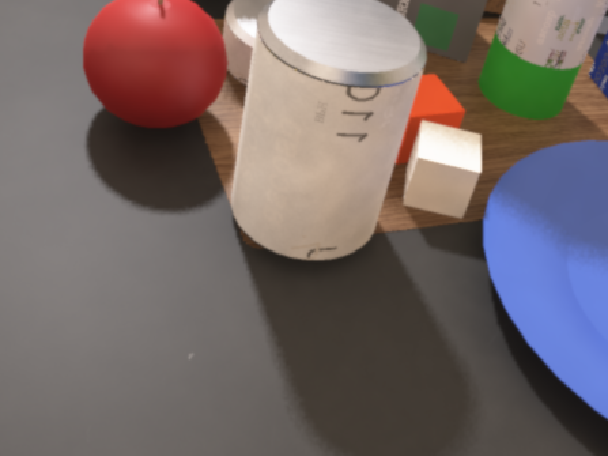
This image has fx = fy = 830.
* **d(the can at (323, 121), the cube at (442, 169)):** 11 cm.
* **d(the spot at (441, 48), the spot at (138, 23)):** 23 cm.
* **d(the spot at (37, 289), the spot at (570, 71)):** 33 cm.
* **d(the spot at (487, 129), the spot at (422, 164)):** 10 cm.
